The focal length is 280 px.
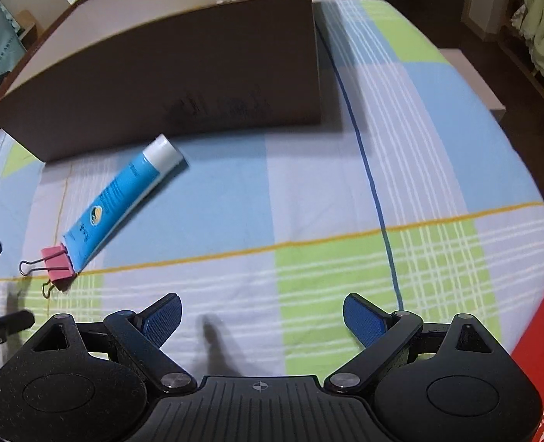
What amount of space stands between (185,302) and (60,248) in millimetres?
146

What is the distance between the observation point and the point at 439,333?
0.081 metres

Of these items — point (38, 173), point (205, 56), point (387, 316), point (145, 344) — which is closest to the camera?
point (145, 344)

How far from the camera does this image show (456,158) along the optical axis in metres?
0.194

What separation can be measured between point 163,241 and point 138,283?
0.124 feet

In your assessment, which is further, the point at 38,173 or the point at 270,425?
the point at 38,173

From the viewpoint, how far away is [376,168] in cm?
20.1

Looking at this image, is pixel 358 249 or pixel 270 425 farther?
pixel 358 249

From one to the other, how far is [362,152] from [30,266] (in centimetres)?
34.4

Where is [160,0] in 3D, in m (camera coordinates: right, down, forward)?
(-0.156, -0.320, 0.301)

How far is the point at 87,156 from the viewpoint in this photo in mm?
265

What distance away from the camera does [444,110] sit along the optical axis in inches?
8.38

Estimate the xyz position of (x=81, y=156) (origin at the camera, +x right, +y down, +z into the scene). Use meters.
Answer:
(-0.214, -0.074, 0.268)

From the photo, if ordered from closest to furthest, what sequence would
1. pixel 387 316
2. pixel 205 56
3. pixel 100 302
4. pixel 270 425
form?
pixel 270 425, pixel 387 316, pixel 205 56, pixel 100 302

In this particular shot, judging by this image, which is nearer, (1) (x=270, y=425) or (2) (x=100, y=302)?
(1) (x=270, y=425)

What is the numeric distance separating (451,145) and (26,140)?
435 millimetres

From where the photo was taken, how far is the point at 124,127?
23.0 centimetres

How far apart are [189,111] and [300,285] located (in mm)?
159

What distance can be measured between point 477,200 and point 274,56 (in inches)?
7.01

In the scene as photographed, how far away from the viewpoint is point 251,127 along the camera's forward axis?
0.761 ft

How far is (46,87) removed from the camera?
16.9cm

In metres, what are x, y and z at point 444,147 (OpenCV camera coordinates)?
(0.141, -0.060, 0.199)

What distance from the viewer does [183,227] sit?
210 mm
